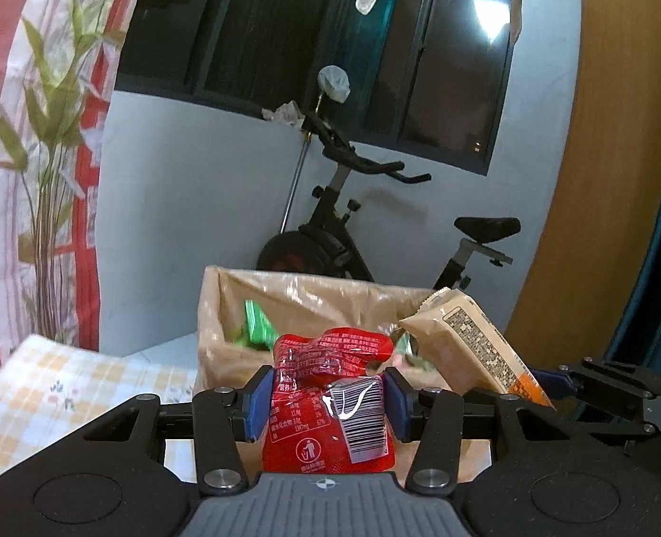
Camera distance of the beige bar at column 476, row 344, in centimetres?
It's 18.3 centimetres away.
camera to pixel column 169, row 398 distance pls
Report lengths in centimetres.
I'd say 44.9 centimetres.
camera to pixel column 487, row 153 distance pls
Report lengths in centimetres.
The depth is 136.0 centimetres.
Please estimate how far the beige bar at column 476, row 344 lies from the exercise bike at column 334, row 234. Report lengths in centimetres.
About 127.7 centimetres, straight-line.
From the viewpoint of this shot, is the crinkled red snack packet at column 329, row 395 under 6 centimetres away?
No.
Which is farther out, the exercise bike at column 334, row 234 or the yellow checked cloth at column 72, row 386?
That would be the exercise bike.
